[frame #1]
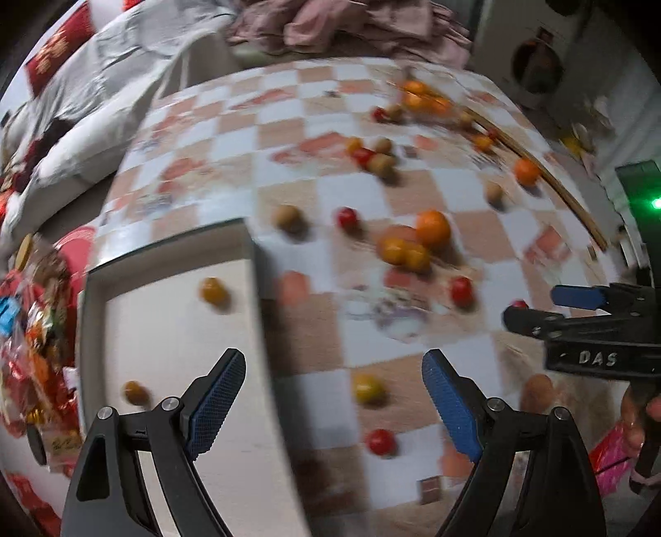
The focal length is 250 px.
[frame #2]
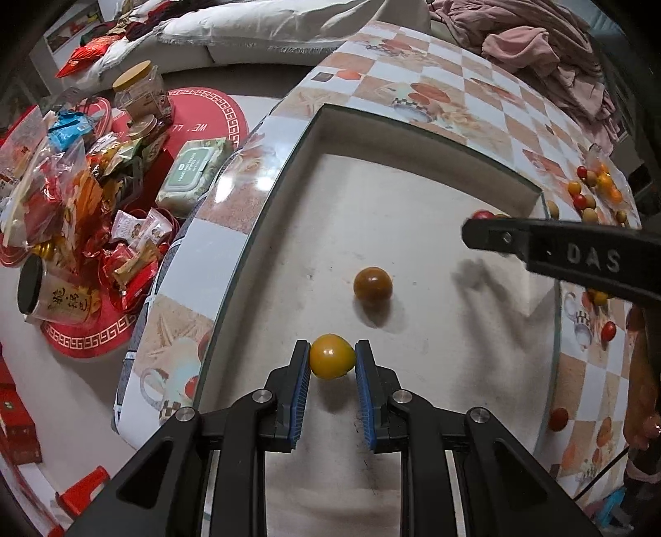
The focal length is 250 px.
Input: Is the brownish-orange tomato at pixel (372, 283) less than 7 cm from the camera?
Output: No
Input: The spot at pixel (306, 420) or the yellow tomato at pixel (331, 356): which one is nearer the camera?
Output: The yellow tomato at pixel (331, 356)
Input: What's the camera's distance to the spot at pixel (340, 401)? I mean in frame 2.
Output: 13.5 cm
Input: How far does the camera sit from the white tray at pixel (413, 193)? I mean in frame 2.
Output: 18.4 cm
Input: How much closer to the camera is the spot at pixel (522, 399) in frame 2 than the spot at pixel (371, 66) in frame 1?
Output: 22.6 cm
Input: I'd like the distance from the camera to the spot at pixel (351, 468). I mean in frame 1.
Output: 15.9 cm
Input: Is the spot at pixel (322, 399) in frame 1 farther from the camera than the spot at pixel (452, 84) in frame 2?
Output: No
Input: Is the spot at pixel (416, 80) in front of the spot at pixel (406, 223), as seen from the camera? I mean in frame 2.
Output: No
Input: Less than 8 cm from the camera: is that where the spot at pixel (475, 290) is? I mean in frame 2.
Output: No
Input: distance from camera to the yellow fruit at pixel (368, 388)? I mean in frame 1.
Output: 16.9 cm
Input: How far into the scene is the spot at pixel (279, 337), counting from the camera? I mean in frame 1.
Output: 19.9 cm
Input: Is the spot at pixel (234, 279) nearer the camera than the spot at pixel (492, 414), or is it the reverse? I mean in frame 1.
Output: The spot at pixel (492, 414)
